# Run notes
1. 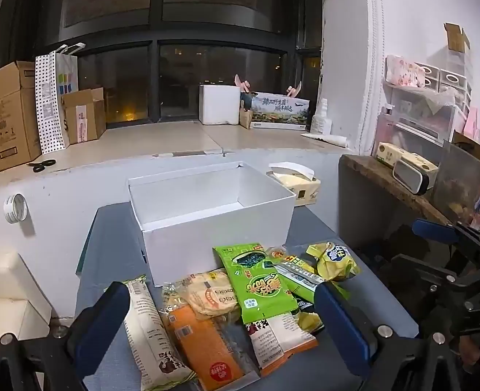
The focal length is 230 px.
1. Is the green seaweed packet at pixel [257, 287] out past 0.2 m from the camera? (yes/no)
yes
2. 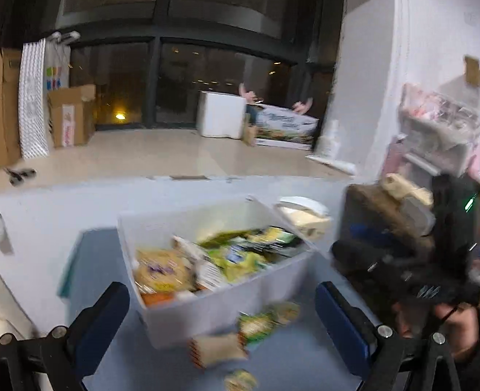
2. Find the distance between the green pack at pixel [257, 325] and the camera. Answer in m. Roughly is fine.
around 0.30 m
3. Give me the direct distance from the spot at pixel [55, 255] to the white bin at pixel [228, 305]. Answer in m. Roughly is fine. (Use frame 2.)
around 0.50 m
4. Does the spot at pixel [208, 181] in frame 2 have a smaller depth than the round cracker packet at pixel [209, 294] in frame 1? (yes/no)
no
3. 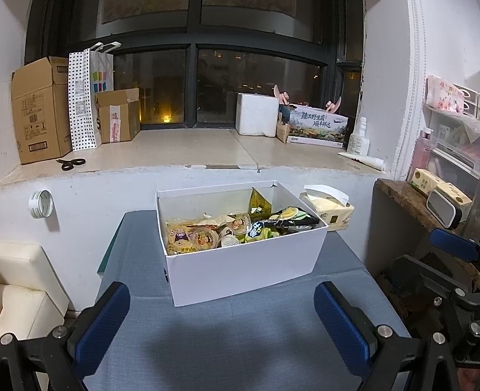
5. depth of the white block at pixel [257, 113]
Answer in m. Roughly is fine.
around 0.89 m
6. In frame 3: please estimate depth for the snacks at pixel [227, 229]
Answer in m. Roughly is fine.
around 0.41 m
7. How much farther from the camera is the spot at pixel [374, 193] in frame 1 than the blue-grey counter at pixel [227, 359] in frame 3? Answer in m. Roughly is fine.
0.72 m
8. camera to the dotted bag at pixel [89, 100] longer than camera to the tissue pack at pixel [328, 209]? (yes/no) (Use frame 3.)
yes
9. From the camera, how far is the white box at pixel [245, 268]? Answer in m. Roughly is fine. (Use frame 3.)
around 0.34 m
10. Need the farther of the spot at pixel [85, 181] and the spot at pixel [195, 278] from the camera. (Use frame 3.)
the spot at pixel [85, 181]
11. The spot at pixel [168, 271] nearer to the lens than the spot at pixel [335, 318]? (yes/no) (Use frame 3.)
no
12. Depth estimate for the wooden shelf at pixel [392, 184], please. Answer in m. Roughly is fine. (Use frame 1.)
around 0.57 m
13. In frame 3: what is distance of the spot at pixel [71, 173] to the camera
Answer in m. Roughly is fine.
around 0.49 m
